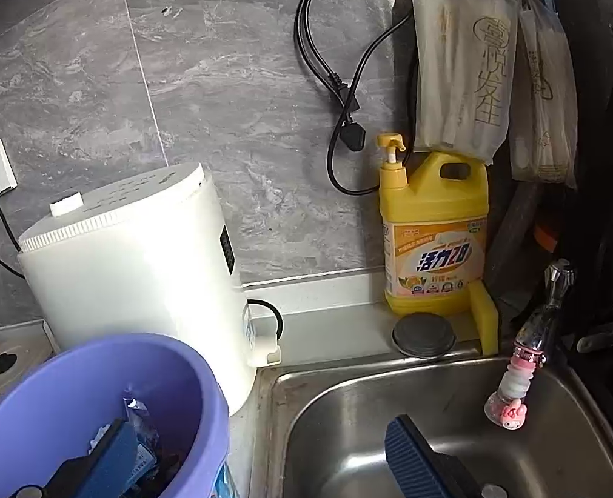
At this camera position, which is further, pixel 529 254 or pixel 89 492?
pixel 529 254

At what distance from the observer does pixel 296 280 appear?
0.544 m

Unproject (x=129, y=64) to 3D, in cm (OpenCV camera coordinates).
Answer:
(-22.0, -25.8, 41.3)

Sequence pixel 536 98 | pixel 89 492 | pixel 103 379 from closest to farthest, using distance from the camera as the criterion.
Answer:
pixel 89 492, pixel 103 379, pixel 536 98

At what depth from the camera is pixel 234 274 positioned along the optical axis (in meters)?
0.399

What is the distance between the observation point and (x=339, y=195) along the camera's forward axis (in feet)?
1.647

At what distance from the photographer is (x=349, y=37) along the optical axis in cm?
41.7

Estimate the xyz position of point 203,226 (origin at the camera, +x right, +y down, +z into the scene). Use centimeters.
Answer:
(-8.9, -2.1, 31.9)

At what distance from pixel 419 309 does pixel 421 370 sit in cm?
9.2

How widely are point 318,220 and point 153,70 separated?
0.303 meters

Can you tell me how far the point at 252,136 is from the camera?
0.466m

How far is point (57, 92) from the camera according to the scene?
16.24 inches

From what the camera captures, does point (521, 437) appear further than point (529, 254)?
No

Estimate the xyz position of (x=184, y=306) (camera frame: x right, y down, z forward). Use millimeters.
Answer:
(-105, 48, 305)

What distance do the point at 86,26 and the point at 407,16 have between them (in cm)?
41.0

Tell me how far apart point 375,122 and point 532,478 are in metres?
0.508

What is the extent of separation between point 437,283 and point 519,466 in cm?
28.2

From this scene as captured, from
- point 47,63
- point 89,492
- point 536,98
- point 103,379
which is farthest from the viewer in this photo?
point 47,63

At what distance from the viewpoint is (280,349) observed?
478mm

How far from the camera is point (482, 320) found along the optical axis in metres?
0.409

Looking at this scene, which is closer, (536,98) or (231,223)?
(536,98)

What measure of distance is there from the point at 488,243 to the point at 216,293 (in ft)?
1.258

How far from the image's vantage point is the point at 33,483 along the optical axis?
190mm
